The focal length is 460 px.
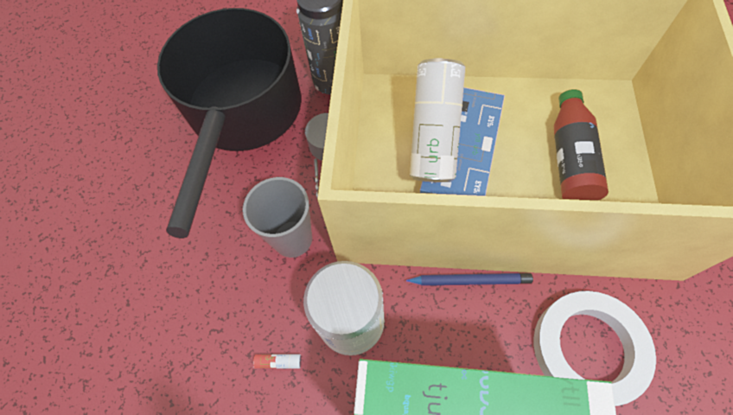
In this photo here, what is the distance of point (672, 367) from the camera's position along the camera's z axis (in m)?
0.49

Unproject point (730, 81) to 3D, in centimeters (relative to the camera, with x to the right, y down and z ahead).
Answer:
(35.7, -12.3, 45.1)

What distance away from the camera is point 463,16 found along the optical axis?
57.1 cm

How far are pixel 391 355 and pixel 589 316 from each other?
0.746 feet

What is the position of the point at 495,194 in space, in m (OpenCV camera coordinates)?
(0.164, -0.017, 0.583)

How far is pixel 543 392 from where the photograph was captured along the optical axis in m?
0.30

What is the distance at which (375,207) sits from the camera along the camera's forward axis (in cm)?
40.9

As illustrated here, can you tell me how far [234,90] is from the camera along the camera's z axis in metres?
0.67

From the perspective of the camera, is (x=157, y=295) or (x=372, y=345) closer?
(x=372, y=345)

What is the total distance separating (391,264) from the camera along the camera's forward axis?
55.0 centimetres

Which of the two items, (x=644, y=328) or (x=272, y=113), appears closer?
(x=644, y=328)

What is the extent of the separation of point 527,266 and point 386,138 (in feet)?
0.81

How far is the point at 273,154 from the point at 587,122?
15.89 inches

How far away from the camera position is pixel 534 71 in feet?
2.12

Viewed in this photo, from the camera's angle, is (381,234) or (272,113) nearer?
(381,234)

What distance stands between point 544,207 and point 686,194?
0.785 feet

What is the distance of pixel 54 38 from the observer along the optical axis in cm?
74.3
